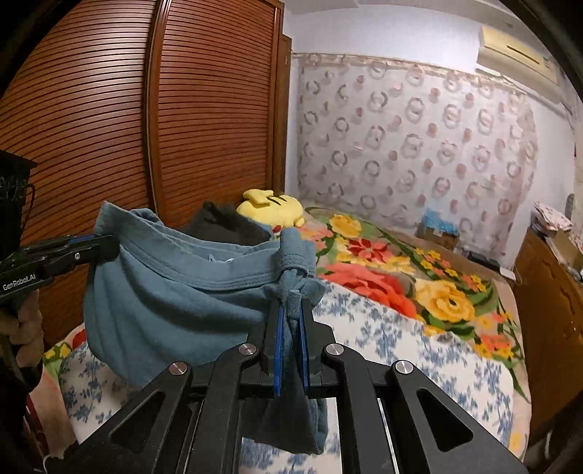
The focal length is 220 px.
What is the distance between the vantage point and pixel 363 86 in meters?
1.486

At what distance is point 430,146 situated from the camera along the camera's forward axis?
1.438 meters

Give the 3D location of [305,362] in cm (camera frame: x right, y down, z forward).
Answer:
(0.6, 4.2, 7.9)

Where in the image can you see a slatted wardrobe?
[109, 128]

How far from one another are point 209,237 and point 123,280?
0.202 meters

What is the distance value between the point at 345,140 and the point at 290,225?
1185 mm

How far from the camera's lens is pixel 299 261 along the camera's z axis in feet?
0.482

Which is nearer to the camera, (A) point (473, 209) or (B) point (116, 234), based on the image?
(B) point (116, 234)

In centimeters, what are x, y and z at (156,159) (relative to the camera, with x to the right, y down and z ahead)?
(-45.0, -30.9, 62.9)

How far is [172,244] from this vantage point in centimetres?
16.2

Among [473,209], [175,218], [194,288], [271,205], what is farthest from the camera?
[473,209]

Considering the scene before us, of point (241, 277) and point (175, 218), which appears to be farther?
point (175, 218)

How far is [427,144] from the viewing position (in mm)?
1443

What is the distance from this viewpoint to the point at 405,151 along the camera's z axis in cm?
156.6

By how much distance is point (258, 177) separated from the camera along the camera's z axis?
1.141m

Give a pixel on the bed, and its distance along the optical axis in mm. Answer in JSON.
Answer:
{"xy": [419, 346], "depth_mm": 315}

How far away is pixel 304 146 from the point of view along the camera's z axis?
2027 mm

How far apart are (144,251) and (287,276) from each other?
114 millimetres

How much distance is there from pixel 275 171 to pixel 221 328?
1.236 meters
